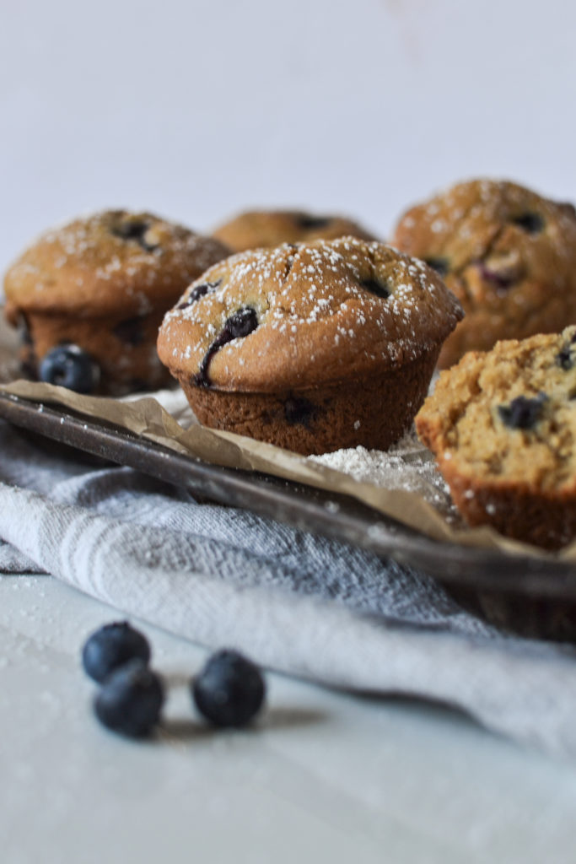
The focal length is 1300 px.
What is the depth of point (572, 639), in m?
0.268
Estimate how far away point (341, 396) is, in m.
0.324
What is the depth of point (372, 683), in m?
0.257
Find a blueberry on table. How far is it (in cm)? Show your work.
Location: (228, 689)
Endpoints: (228, 726), (229, 650)
Size in the image = √((229 - 228)² + (726 - 650)²) = 76 px
True size ≈ 1.5 cm
Depth = focal length · true size / size in the image = 1300 · 1.5 / 76 = 25.7 cm
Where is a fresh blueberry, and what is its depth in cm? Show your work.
Location: (131, 699)
Endpoints: (120, 732), (142, 661)
Size in the image = √((142 - 120)² + (732 - 661)²) = 74 px
True size ≈ 1.4 cm
Depth = focal length · true size / size in the image = 1300 · 1.4 / 74 = 24.6 cm
